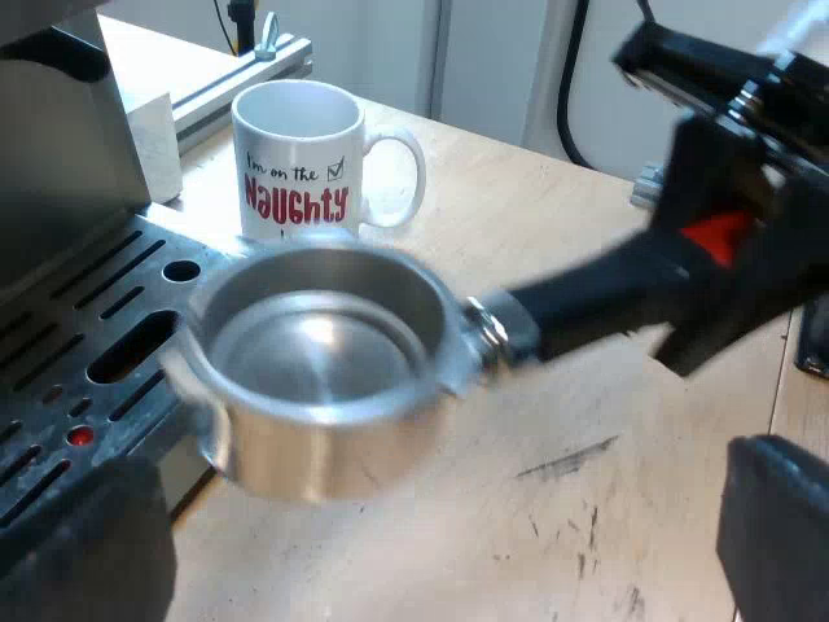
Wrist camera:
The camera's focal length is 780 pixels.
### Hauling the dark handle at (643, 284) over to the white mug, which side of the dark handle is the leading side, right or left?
Left

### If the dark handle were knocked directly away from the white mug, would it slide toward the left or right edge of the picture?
Right

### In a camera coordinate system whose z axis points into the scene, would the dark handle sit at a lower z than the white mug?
Yes

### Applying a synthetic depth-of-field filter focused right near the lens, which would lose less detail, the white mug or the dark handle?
The dark handle

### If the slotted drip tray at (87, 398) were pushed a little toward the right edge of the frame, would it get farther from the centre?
No

